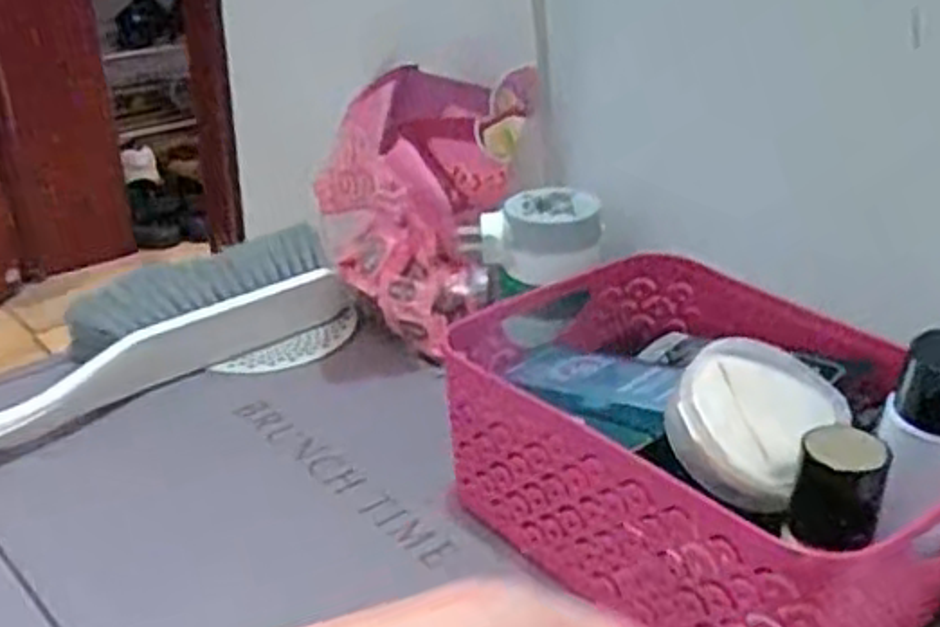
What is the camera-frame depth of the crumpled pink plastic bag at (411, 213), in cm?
67.5
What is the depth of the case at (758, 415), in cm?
43.6
